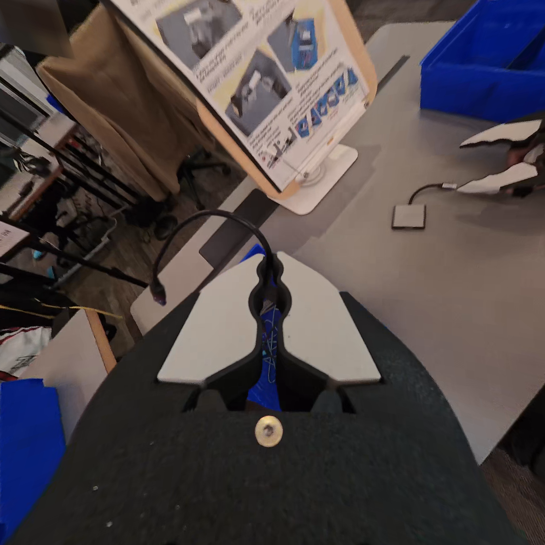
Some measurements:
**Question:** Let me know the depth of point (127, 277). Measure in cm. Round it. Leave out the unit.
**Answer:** 110

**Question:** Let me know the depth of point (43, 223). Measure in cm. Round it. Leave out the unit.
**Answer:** 205

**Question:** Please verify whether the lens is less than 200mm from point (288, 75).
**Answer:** no

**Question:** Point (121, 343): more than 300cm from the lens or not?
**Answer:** no

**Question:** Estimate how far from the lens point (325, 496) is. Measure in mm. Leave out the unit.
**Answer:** 41

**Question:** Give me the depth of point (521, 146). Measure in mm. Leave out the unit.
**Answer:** 361

